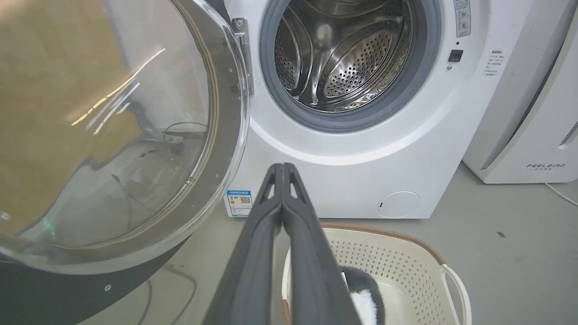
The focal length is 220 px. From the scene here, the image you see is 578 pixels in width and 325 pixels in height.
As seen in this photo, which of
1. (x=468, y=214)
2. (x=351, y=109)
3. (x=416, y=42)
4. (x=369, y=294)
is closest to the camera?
(x=369, y=294)

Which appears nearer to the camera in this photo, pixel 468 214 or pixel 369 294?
pixel 369 294

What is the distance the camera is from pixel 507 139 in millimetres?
696

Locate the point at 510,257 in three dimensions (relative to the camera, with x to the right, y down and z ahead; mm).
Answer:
(611, 274, 560)

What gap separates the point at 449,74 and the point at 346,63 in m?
0.356

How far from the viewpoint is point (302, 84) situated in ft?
2.688

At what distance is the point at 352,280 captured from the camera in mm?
348

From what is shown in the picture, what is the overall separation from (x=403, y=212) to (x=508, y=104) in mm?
501

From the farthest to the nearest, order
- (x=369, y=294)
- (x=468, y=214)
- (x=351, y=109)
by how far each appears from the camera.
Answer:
(x=468, y=214), (x=351, y=109), (x=369, y=294)

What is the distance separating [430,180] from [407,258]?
0.697 ft

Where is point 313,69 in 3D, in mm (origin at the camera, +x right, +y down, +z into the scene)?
(97, -312, 790)

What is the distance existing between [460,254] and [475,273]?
0.054m

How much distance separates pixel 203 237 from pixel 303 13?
739mm

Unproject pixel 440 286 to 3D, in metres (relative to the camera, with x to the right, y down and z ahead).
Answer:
(0.289, 0.244, 0.397)

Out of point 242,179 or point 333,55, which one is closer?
point 242,179

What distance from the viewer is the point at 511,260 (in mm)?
554

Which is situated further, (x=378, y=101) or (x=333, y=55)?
(x=333, y=55)

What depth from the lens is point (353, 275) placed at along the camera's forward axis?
0.354 meters

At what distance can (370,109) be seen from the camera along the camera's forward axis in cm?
49.4

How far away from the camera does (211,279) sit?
0.551m

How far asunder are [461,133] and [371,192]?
248mm

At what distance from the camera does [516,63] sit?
24.74 inches

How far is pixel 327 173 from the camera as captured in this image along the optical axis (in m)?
0.560
